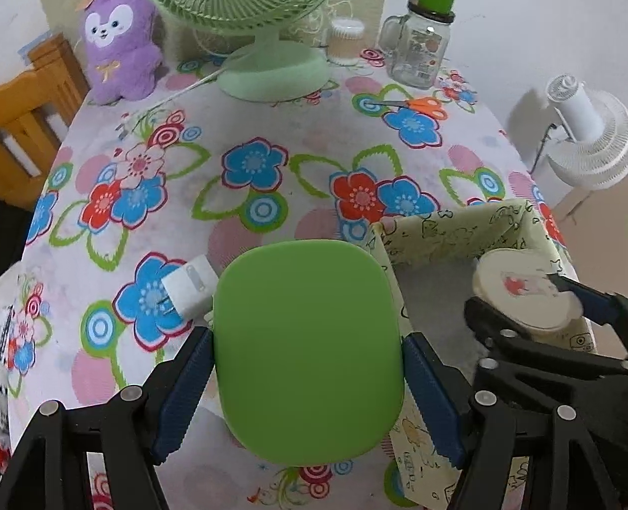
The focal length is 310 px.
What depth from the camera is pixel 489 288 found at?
15.8cm

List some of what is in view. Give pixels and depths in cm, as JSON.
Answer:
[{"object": "counter", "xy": [252, 132], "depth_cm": 35.7}, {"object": "box", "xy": [454, 232], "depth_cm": 21.4}]

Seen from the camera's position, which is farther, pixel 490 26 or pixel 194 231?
pixel 490 26

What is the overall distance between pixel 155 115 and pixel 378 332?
16.90 inches

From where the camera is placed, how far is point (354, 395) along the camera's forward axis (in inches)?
4.19

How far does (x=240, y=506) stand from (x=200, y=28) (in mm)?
484

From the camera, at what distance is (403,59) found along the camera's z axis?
39.0 cm

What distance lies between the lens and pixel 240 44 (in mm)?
443

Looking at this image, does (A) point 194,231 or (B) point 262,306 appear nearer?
(B) point 262,306

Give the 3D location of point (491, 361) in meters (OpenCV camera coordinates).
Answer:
(0.069, 0.041, 0.101)

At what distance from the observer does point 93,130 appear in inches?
14.14

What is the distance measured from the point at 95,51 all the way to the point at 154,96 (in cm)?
13.3

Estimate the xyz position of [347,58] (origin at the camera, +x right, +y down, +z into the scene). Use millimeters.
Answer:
(57, -324, 435)

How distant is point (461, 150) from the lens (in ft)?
1.21

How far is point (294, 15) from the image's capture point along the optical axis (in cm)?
26.7

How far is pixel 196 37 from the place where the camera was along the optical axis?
40.2 centimetres

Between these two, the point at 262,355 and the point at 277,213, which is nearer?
the point at 262,355

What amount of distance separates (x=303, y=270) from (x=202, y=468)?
208mm
